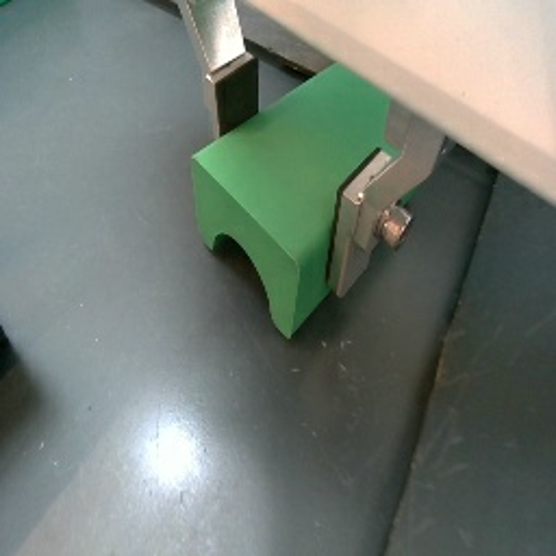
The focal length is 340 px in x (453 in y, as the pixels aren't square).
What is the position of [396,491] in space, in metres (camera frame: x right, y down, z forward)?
(0.042, 0.054, 0.114)

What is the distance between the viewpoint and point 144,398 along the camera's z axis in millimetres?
125

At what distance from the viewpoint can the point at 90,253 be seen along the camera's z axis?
15.6cm

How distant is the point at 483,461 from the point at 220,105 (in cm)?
12.7

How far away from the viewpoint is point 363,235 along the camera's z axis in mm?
107

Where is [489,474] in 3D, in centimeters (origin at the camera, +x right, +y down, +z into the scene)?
(6.0, 4.1, 9.2)

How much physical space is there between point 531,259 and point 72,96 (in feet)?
0.848

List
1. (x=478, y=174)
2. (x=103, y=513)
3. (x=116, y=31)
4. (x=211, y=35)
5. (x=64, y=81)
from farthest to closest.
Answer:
1. (x=116, y=31)
2. (x=64, y=81)
3. (x=478, y=174)
4. (x=211, y=35)
5. (x=103, y=513)

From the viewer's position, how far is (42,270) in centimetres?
15.0

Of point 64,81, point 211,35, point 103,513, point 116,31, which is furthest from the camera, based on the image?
point 116,31

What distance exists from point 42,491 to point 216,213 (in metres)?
0.093

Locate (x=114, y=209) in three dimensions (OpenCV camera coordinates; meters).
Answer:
(-0.080, -0.026, 0.170)

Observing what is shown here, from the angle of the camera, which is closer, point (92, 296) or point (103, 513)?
point (103, 513)

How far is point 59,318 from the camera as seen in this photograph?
13.9 centimetres

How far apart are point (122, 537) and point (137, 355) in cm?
4.8

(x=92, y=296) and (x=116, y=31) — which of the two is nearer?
(x=92, y=296)

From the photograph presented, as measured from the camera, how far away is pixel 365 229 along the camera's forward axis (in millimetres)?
106

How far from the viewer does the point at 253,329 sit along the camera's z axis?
0.141 meters

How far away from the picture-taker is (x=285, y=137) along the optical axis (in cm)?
14.2

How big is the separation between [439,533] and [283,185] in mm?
95

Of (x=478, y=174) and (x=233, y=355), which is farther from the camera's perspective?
(x=478, y=174)

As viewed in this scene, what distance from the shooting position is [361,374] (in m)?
0.134

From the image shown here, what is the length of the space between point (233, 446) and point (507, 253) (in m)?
0.126
